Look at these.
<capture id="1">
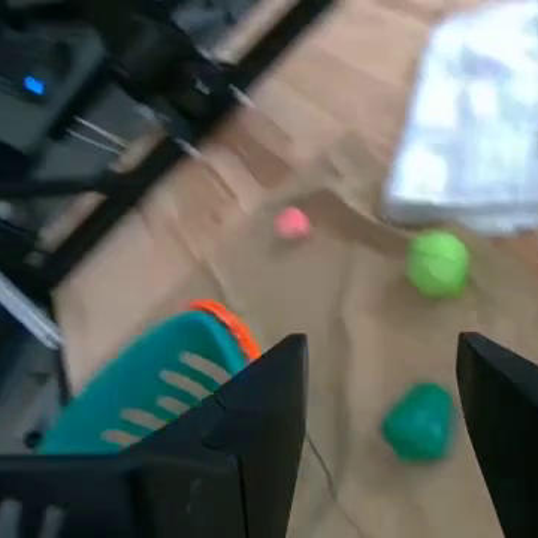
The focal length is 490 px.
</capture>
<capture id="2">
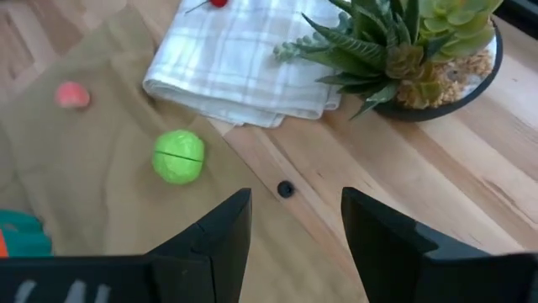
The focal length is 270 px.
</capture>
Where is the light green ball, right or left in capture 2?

left

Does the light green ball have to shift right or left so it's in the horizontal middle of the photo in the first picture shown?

left

